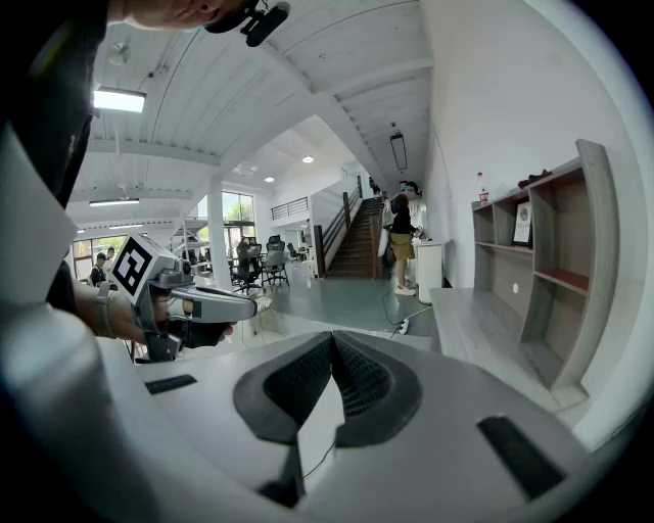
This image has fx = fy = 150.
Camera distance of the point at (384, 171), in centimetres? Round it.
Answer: 362 centimetres
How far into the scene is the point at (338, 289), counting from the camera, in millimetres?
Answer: 2784 millimetres
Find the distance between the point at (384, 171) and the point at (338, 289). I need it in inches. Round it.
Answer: 127 inches
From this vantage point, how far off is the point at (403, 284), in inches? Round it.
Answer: 86 inches
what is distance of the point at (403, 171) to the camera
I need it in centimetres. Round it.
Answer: 356 centimetres
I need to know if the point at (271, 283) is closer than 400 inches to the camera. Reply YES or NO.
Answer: YES
